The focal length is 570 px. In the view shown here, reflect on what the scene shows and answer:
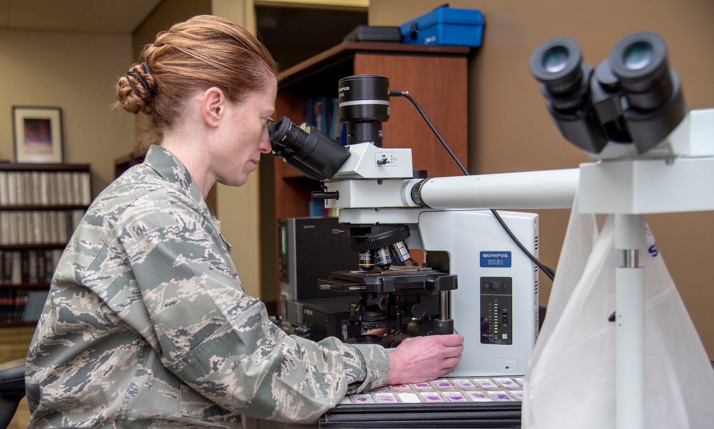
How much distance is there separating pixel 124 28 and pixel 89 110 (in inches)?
31.8

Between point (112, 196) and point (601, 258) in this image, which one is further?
point (112, 196)

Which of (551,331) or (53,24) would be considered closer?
(551,331)

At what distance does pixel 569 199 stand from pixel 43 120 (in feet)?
17.3

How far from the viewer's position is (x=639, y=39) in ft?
1.41

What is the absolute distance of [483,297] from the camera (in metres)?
1.09

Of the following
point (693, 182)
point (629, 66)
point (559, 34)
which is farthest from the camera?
point (559, 34)

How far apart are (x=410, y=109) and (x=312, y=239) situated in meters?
0.54

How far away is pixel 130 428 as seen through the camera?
84 centimetres

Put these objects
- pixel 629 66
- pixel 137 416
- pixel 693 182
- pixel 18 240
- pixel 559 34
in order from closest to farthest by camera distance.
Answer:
1. pixel 629 66
2. pixel 693 182
3. pixel 137 416
4. pixel 559 34
5. pixel 18 240

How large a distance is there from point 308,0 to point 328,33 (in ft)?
3.44

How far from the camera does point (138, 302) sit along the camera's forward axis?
82 cm

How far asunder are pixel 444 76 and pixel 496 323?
3.29 ft

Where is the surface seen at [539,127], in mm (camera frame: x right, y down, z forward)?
(521, -247, 1616)

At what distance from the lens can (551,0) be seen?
1562mm

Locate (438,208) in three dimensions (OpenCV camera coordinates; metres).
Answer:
(0.16, -0.01, 1.08)

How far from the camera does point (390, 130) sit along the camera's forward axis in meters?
1.80

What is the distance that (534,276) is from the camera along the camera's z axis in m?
1.07

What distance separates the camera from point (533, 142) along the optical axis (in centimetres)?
164

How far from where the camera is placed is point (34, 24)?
189 inches

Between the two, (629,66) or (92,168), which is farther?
(92,168)

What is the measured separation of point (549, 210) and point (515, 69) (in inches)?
17.4

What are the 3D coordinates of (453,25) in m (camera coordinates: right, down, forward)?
(0.31, -0.61, 1.83)
